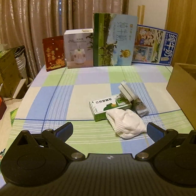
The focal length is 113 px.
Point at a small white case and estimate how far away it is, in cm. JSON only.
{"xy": [127, 90], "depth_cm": 30.1}
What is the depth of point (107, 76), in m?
0.489
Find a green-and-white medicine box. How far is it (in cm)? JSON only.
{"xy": [109, 106], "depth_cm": 31.4}
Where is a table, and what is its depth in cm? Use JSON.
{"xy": [55, 96], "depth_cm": 37.4}
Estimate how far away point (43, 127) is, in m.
0.275
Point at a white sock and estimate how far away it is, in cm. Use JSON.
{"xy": [127, 123], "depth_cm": 26.8}
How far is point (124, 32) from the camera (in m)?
0.459
